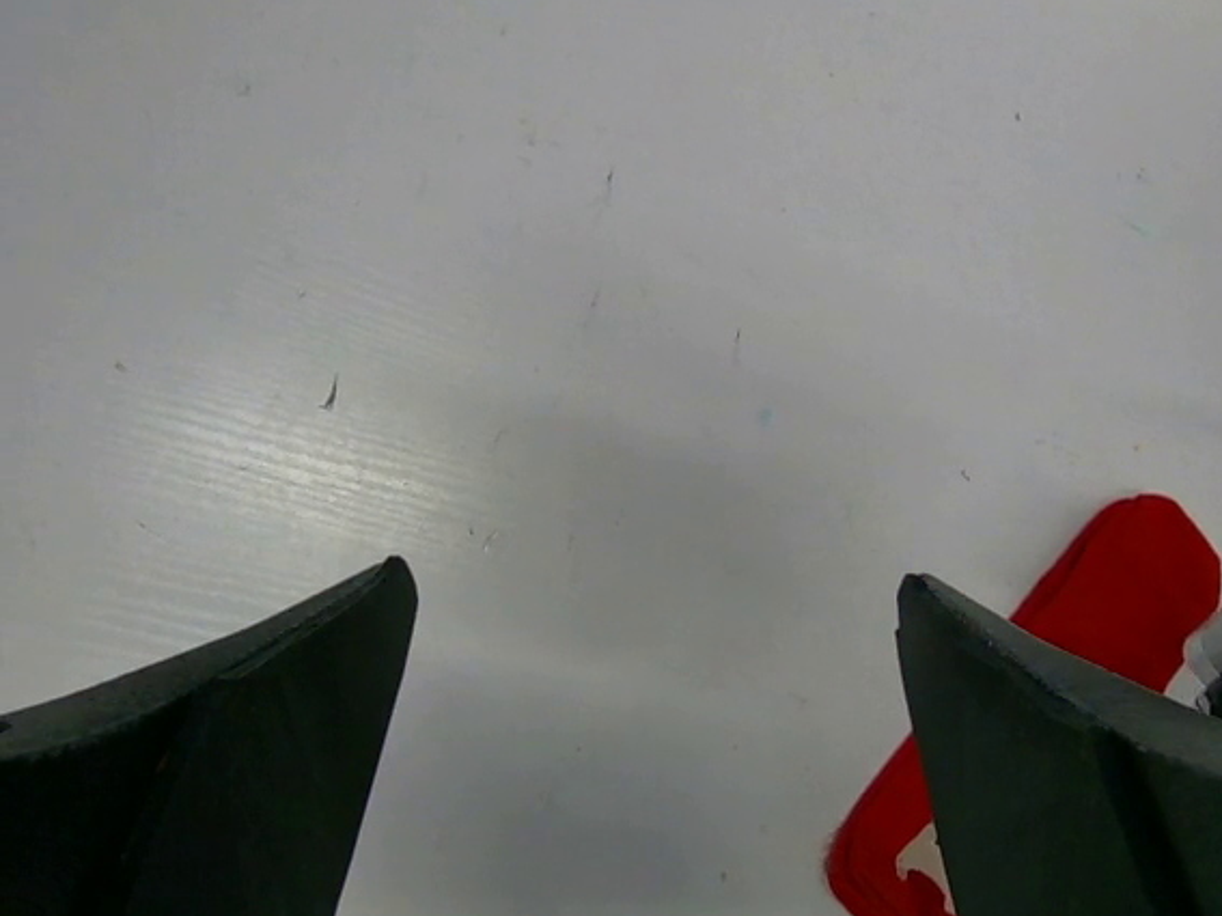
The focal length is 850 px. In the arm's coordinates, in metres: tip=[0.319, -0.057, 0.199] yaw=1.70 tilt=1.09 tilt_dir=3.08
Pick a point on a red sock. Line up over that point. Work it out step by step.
Red sock: at (1132, 589)
Spot straight below the gripper: (509, 614)
Gap right in the image ~ 0.297 m
Gap up in the image ~ 0.016 m
Image right, in the arm's axes = (cos(yaw), sin(yaw)) = (cos(1.70), sin(1.70)) = (-0.129, 0.992)
Image up, in the arm's axes = (-sin(yaw), cos(yaw)) = (-0.992, -0.129)
Move = gap right * image right + gap up * image up = 0.297 * (-0.129, 0.992) + 0.016 * (-0.992, -0.129) = (-0.054, 0.293) m
Target = tip + move = (0.319, -0.057) + (-0.054, 0.293) = (0.265, 0.236) m
Length of the move = sqrt((-0.054)**2 + 0.293**2) = 0.298 m
Already lined up (within 0.02 m)? 0.298 >= 0.02, so no
